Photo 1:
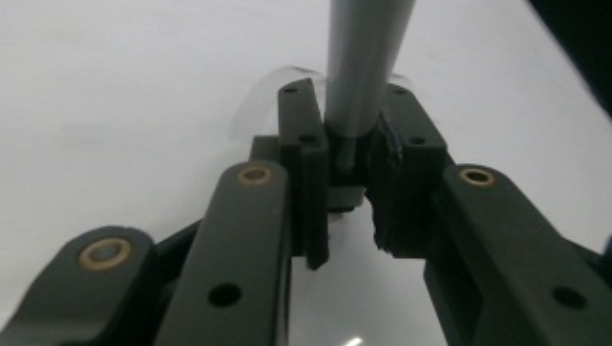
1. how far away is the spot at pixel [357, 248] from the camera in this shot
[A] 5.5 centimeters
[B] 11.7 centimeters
B
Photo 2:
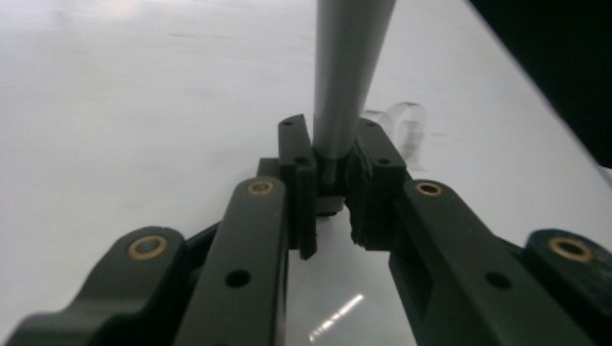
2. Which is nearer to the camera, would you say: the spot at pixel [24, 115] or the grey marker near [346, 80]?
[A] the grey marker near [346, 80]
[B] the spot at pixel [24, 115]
A
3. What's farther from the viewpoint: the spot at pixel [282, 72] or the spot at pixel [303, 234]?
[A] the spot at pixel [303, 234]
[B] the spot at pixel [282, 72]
B
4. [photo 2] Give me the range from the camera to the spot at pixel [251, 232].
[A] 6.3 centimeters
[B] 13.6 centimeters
A
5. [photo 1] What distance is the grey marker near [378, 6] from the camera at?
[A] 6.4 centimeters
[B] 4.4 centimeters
A
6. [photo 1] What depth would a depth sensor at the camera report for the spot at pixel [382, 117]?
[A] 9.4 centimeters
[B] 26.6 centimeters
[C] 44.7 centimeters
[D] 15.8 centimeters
A
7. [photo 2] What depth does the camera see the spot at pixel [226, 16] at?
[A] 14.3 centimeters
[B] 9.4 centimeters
A
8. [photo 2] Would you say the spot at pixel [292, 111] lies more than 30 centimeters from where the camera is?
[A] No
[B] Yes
A
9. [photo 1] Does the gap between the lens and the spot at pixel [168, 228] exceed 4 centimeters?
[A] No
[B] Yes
B
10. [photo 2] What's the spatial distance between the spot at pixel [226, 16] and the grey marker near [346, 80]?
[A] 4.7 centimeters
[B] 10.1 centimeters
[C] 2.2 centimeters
B
